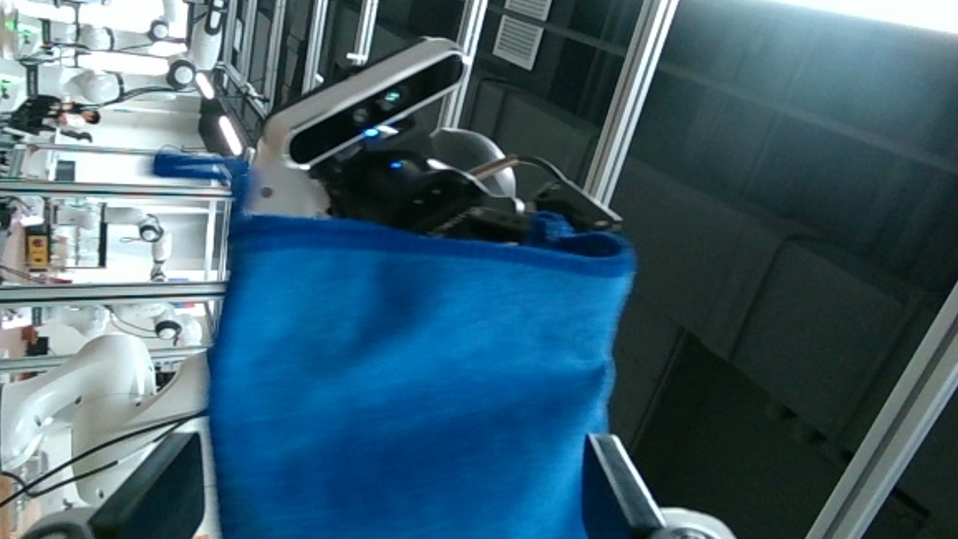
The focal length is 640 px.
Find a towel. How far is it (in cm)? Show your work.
Pixel: (413, 383)
Endpoints: (209, 417), (605, 419)
Size in pixels = sqrt((605 - 209)**2 + (419 - 417)**2) = 396 px
True size ~ 12.2 cm
Depth = focal length * true size / size in pixels = 640 * 12.2 / 396 = 19.7 cm
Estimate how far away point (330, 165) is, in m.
0.331
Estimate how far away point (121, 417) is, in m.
0.834
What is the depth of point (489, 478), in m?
0.195
